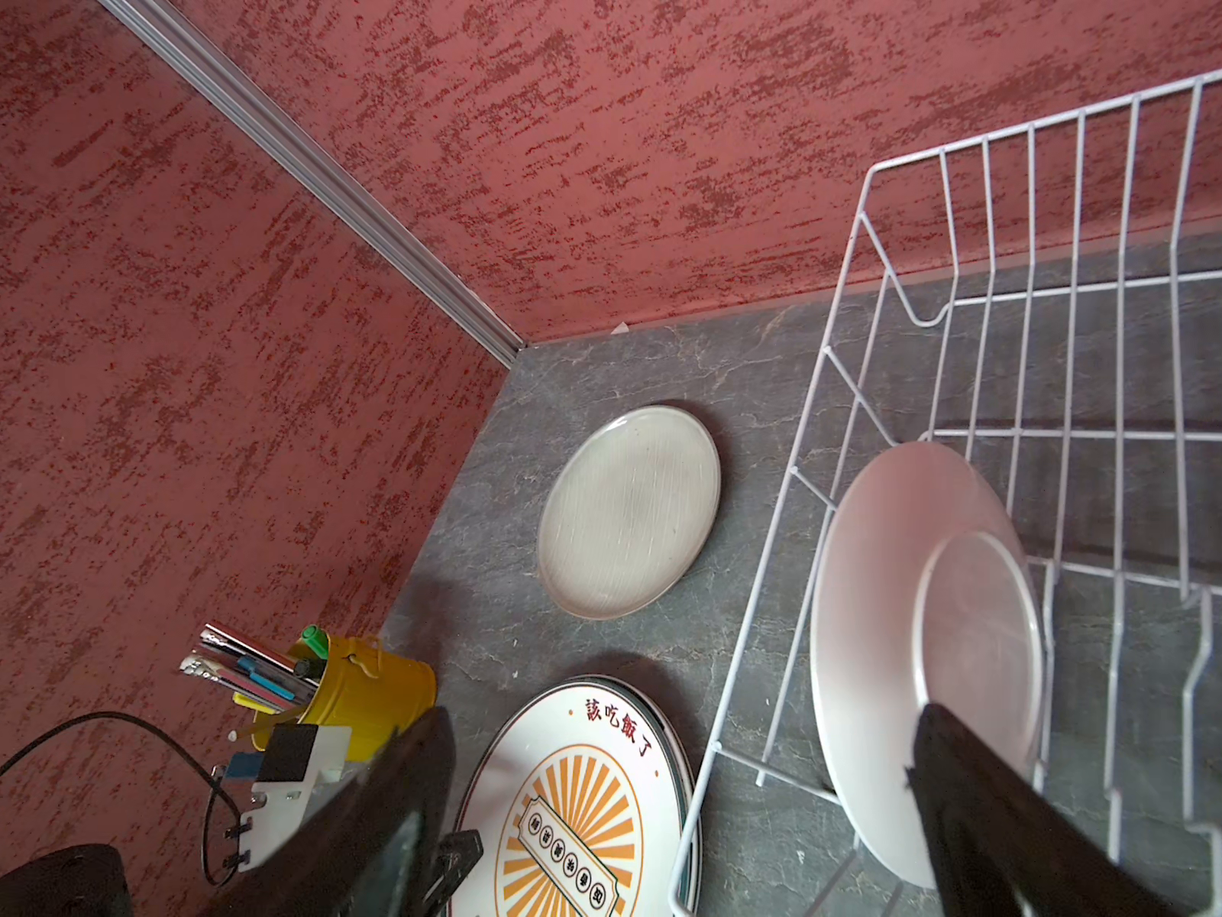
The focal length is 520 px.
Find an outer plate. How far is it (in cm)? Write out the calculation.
Location: (635, 491)
Opposite edges: (567, 612), (690, 415)
Apparent span = √((690 − 567)² + (612 − 415)²) = 232 px
Physical span ≈ 20.4 cm
Depth = focal length × physical span ÷ apparent span = 520 × 20.4 ÷ 232 = 45.7 cm
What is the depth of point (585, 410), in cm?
62.9
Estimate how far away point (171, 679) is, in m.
0.515
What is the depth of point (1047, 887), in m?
0.063
